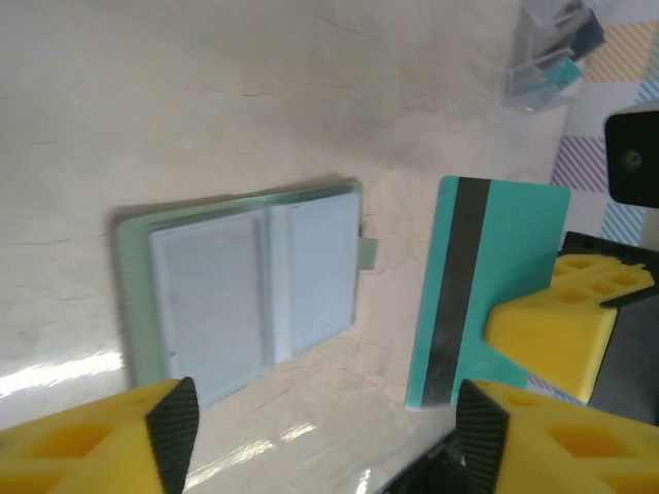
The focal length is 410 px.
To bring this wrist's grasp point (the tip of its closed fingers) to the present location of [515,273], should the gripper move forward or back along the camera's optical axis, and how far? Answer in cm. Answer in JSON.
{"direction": "forward", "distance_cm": 5.3}

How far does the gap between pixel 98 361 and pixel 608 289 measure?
0.655 ft

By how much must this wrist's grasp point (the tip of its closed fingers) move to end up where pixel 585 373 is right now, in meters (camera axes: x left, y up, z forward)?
(-0.085, -0.006, 0.039)

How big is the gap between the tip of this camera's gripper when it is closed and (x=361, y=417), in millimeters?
280

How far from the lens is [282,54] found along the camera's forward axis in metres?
0.199

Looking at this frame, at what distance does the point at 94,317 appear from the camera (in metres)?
0.160

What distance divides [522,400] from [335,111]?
0.196 m

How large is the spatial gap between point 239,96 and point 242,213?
0.178 ft

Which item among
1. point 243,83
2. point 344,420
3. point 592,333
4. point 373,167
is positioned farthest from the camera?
point 344,420

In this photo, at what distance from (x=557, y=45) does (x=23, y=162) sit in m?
0.441

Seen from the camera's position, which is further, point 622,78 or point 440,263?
point 622,78

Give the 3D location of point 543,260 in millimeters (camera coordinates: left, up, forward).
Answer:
(-80, -5, 147)

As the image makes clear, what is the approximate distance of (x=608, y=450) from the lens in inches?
2.53

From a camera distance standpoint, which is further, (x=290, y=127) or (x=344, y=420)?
(x=344, y=420)

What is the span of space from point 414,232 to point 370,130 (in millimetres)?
110

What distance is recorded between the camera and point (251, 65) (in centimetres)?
18.8

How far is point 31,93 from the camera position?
0.129m

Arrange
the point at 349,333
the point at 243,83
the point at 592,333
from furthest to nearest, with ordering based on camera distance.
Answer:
the point at 349,333 → the point at 243,83 → the point at 592,333

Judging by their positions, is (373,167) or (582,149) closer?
(373,167)

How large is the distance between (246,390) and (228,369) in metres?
0.035

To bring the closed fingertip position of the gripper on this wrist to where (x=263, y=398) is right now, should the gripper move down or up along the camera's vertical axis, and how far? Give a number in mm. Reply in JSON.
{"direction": "down", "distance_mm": 57}

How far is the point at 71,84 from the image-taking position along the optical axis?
0.449ft

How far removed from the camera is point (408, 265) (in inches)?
13.60

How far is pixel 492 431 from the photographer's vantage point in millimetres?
73

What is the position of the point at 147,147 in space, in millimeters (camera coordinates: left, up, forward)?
(70, 40, 161)

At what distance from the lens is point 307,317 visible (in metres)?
0.243

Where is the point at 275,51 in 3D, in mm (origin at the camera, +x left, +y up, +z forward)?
(23, 95, 195)
